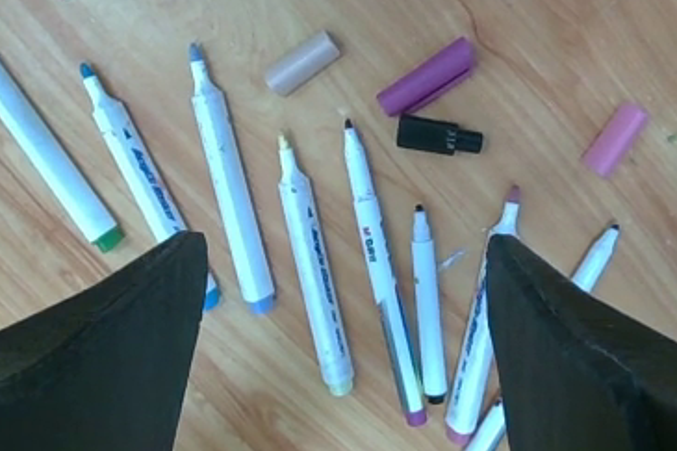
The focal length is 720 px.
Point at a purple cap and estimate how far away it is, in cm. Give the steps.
Pixel: (451, 64)
Opposite edges: (386, 110), (473, 50)
Size in pixels = sqrt((473 - 386)**2 + (110 - 50)**2) = 106 px
Physical size ~ 4.1 cm
Distance = focal length * physical size / size in pixels = 720 * 4.1 / 106 = 27.8 cm
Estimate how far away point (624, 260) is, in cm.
30.3
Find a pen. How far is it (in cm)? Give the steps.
Pixel: (386, 296)
Opposite edges: (346, 119), (416, 425)
Size in pixels = sqrt((416 - 346)**2 + (425 - 119)**2) = 314 px
Physical size ~ 13.2 cm
Distance = focal length * physical size / size in pixels = 720 * 13.2 / 314 = 30.3 cm
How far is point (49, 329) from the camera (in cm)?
9.4
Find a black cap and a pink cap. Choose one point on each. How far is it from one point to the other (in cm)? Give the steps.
Black cap: at (427, 136), depth ~ 28.4 cm
Pink cap: at (629, 119), depth ~ 28.6 cm
Difference in the image plane ~ 8.1 cm
Depth difference = 28.6 - 28.4 = 0.2 cm
Distance = sqrt(difference in the image plane**2 + depth difference**2) = sqrt(8.1**2 + 0.2**2) = 8.1 cm
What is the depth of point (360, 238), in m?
0.30
